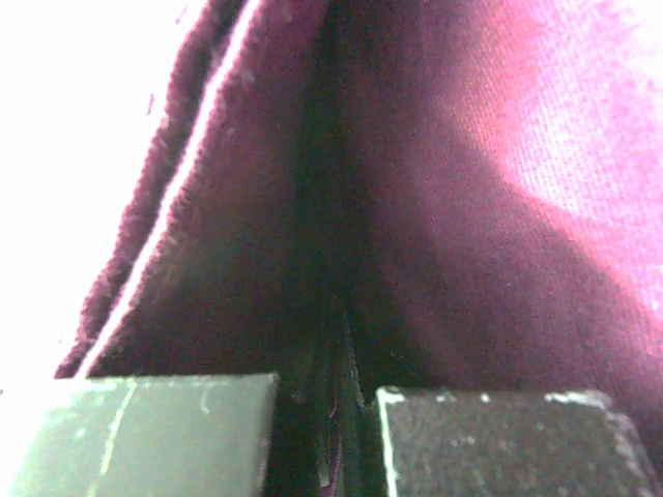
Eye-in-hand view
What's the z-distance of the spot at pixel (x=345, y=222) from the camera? Its depth is about 10.5 centimeters.
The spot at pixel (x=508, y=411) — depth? About 3.2 centimeters from the camera.
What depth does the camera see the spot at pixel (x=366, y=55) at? Close to 8.5 centimeters.
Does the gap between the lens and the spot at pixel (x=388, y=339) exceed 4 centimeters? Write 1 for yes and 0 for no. 1
